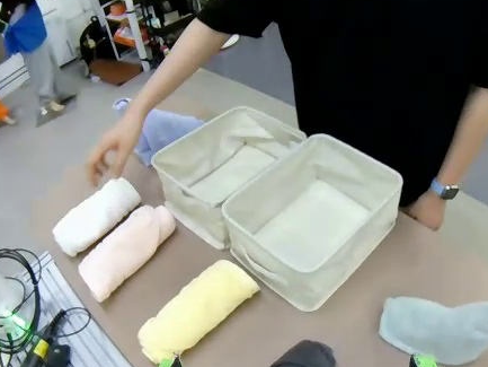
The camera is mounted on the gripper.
Query: How wide does the yellow roll @ (209, 298) measure? Measure in inches. Answer in a sentence.
Result: The estimated width of the yellow roll @ (209, 298) is 3 inches.
Query: So how long's the yellow roll @ (209, 298)? Measure in inches. Answer in a sentence.
Result: The overall length of the yellow roll @ (209, 298) works out to 9 inches.
Query: Tell me the distance from the camera to the yellow roll @ (209, 298). Measure in inches. Answer in a sentence.
Result: Seen from the camera, the yellow roll @ (209, 298) lies at a depth of 27 inches.
